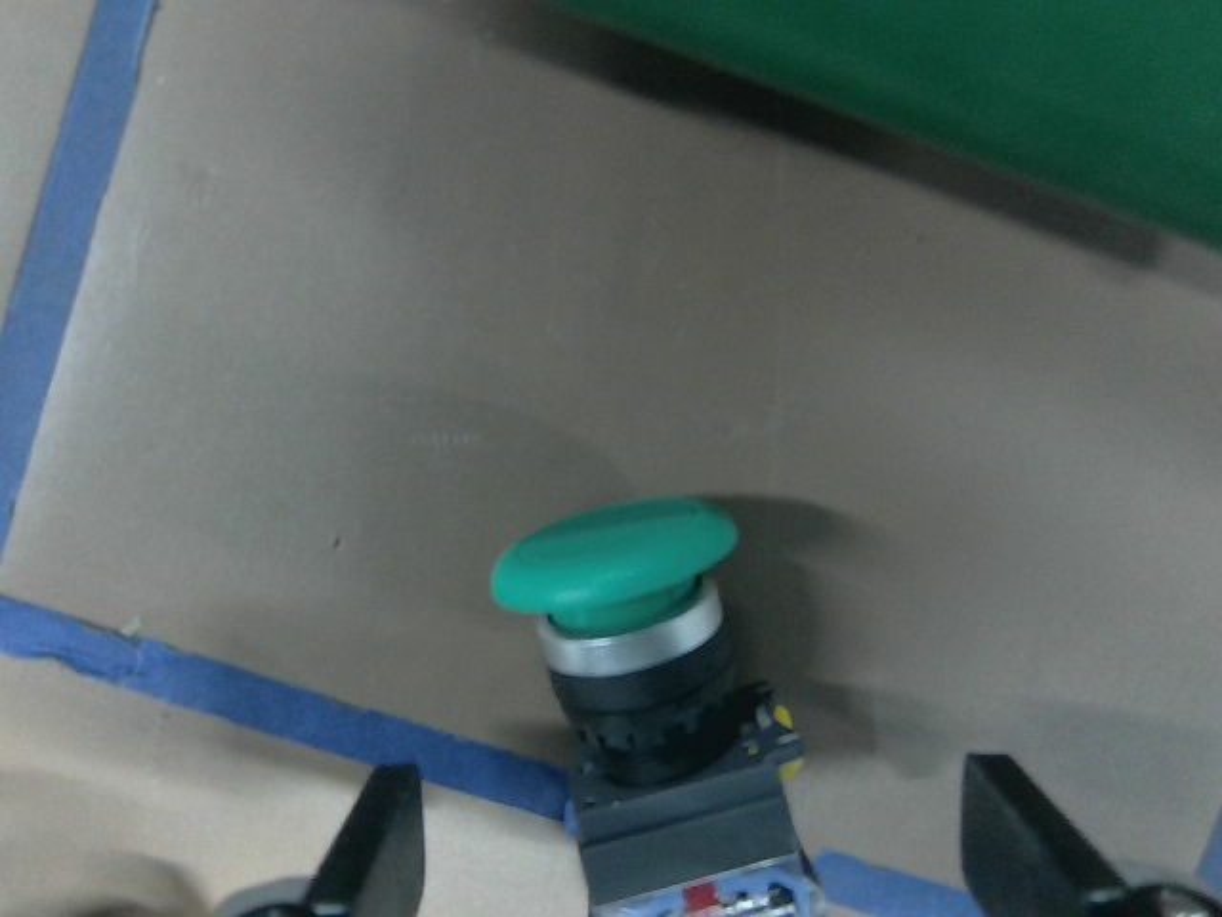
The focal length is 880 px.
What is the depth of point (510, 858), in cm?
16.6
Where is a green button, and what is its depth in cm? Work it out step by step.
Position in the image: (617, 568)
Edges: (501, 603), (735, 534)
Apparent size = sqrt((735 - 501)**2 + (603 - 534)**2) = 244 px
Actual size ~ 3.9 cm
Distance = focal length * actual size / apparent size = 880 * 3.9 / 244 = 14.1 cm
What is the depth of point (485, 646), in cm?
16.2
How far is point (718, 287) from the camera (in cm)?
16.0
